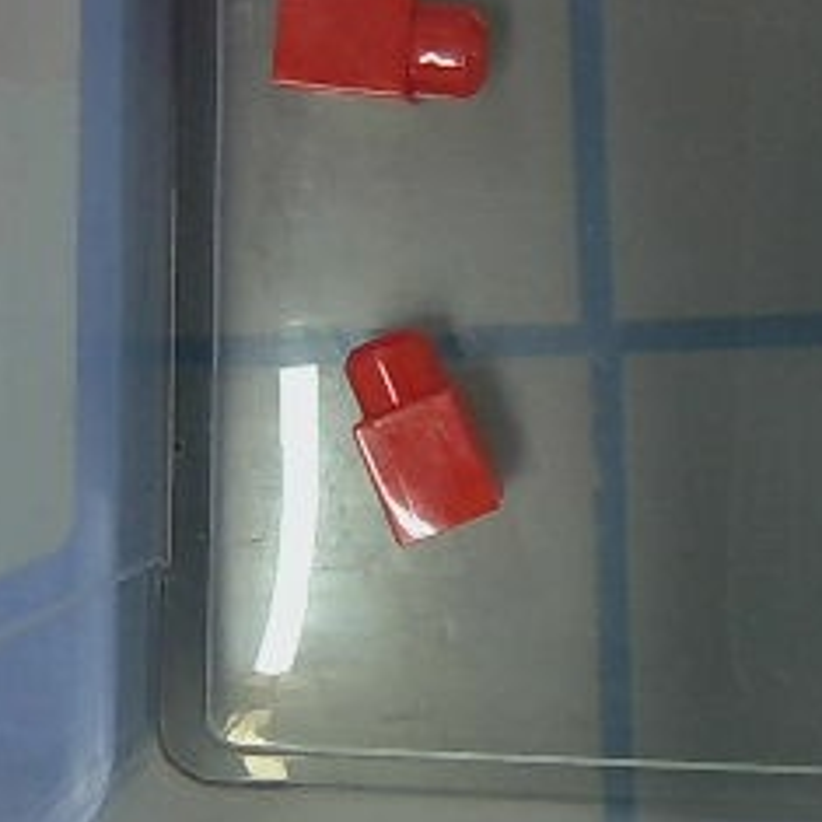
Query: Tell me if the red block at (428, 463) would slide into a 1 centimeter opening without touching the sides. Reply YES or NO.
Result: NO
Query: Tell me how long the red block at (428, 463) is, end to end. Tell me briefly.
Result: Estimated 5.7 centimeters.
